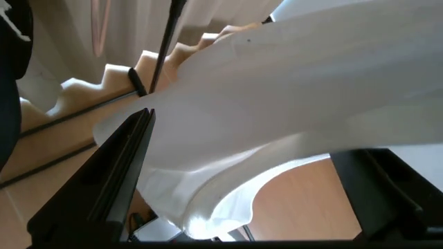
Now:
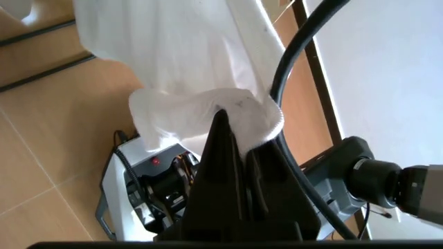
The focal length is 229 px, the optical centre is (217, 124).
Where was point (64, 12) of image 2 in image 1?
[85, 101]
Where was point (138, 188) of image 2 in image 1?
out of view
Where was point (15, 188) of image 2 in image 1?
out of view
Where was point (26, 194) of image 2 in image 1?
out of view
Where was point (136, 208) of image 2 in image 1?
out of view
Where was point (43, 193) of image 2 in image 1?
out of view
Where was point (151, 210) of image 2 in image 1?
out of view
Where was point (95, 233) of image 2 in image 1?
out of view
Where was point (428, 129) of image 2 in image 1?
out of view
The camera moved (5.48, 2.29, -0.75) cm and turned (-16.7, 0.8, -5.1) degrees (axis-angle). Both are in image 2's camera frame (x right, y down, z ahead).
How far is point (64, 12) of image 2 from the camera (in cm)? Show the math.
Match in image 1: (85, 101)
Lens distortion: small
Corrected for the turn = (85, 101) rotated by (16.7, -0.8, 5.1) degrees = (75, 16)
Shift in x = 75 − 64 = 11 px
Pixels from centre = 75 − 217 = -142 px
Depth = (focal length × move right − pixels from centre × move ahead) ÷ shift = (229 × 5.48 − (-142) × (-0.75)) ÷ 11 = (1254.92 − 106.5) ÷ 11 = 1148.42 ÷ 11 = 104.4 cm
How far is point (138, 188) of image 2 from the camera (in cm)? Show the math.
Match in image 1: out of view, so can't triangulate
Depth by eye ≈ 95.4 cm
